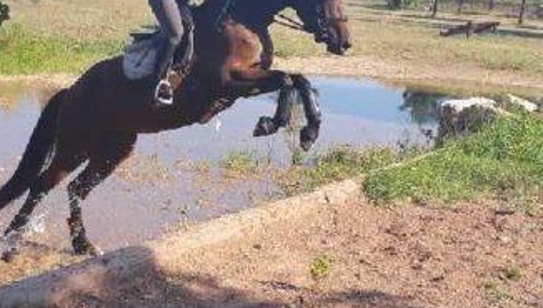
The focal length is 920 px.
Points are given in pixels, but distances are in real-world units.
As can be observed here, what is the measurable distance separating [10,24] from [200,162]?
13472mm

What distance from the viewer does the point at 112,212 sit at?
29.5 feet

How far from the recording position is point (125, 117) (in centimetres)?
726

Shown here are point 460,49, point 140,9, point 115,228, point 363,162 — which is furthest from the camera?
point 140,9

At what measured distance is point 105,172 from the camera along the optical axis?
7.74 m

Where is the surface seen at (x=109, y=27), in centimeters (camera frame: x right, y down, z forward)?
(-480, -374, 2692)

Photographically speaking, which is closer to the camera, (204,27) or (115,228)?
(204,27)

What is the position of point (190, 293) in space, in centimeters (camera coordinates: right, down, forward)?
(-53, 92, 604)

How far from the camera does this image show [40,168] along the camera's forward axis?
306 inches

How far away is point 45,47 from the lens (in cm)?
1942

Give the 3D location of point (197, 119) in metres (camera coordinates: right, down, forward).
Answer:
(-0.58, -0.28, 7.19)

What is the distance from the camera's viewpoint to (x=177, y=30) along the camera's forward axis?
6633mm

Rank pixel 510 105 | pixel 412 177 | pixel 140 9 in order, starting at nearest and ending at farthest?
pixel 412 177, pixel 510 105, pixel 140 9

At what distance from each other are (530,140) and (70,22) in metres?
18.2

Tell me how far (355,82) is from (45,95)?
890 centimetres

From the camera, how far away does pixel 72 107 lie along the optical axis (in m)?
7.43

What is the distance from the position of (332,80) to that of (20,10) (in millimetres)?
12028

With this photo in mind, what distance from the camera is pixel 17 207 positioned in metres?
8.82

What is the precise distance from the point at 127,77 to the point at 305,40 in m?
21.5

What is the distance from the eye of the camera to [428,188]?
980 centimetres

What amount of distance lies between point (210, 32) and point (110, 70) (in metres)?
0.91

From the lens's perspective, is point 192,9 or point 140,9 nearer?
point 192,9
